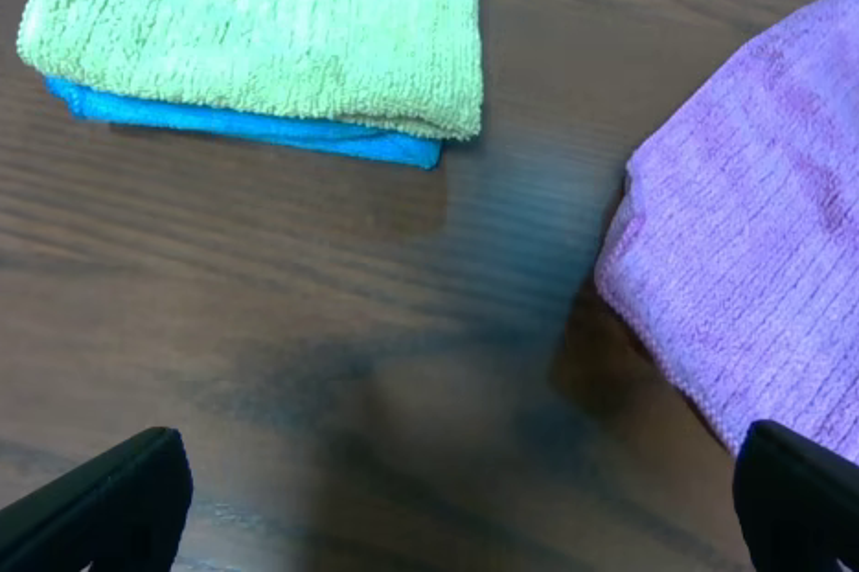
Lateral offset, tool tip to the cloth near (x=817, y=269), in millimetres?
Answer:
153 right
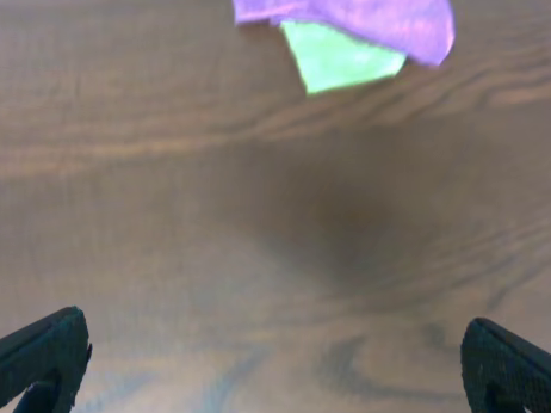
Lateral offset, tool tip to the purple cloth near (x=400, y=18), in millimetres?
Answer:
121 right
